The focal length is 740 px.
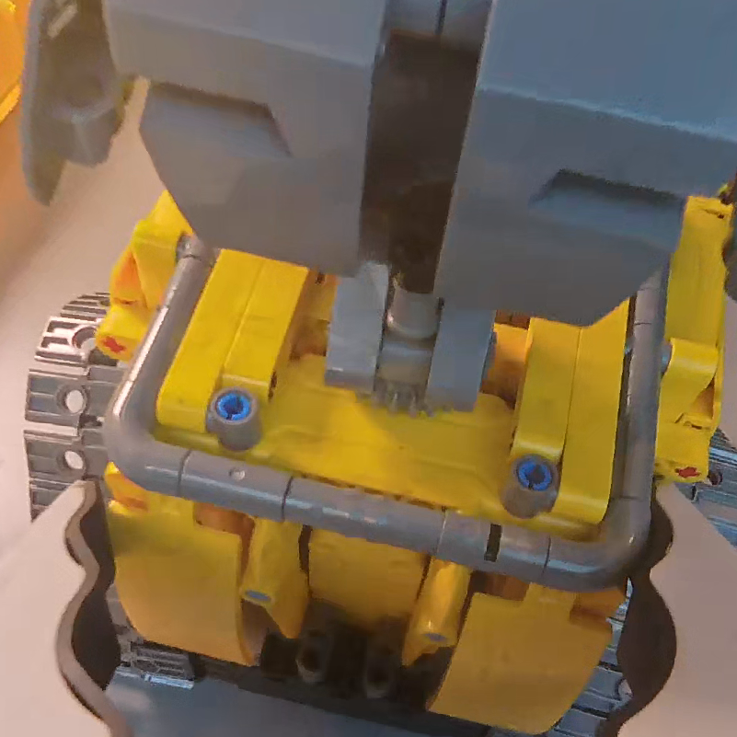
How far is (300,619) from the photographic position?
145 mm

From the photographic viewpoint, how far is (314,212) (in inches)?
3.51

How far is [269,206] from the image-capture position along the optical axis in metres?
0.090

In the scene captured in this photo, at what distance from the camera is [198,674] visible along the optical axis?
0.187 meters

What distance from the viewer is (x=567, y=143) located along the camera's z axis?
0.073m

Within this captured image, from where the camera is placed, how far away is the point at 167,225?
148 millimetres
